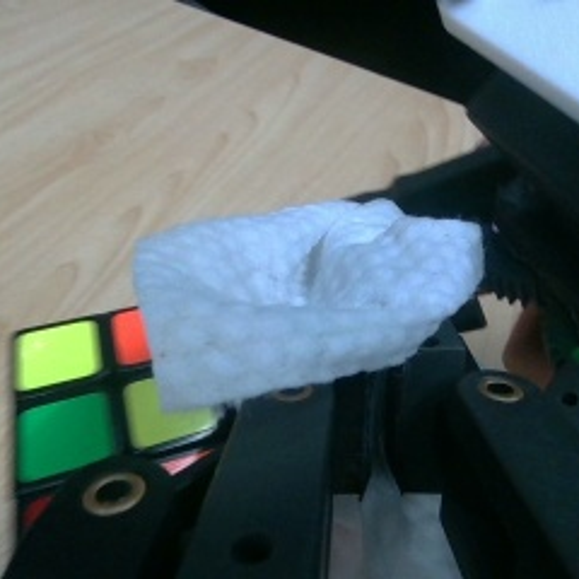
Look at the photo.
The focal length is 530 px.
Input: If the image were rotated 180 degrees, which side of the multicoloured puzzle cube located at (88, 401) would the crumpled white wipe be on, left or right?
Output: left
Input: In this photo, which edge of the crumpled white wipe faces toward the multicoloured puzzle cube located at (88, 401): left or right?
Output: left
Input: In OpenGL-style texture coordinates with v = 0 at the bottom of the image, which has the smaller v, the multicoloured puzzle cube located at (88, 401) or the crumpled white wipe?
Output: the multicoloured puzzle cube
